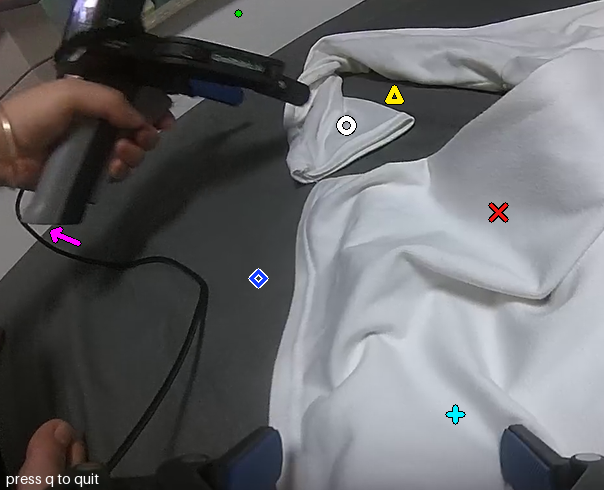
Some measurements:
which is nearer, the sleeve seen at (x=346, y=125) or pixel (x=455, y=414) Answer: pixel (x=455, y=414)
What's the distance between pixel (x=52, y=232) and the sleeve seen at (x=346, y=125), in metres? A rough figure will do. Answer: 0.45 m
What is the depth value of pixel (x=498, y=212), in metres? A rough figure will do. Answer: 0.19 m
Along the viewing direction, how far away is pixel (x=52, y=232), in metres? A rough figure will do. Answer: 0.60 m
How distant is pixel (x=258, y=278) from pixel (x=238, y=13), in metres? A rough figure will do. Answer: 0.54 m
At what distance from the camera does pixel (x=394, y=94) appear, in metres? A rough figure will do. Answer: 0.37 m
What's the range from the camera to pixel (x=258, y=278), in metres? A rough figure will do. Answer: 0.27 m
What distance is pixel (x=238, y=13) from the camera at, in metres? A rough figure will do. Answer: 0.66 m
